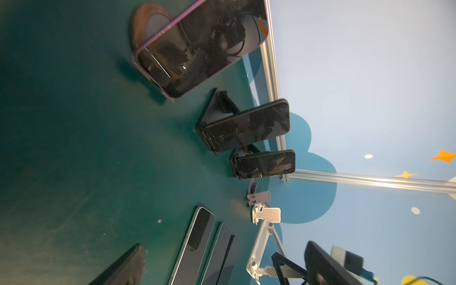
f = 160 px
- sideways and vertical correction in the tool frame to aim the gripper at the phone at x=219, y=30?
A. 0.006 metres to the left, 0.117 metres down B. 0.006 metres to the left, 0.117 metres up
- B. 0.006 metres to the left, 0.117 metres up
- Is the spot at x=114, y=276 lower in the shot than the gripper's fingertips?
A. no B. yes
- B. yes
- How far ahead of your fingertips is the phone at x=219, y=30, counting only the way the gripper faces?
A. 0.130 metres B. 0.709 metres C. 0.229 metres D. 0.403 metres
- A. 0.130 metres
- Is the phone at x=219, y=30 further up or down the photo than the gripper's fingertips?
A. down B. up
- B. up
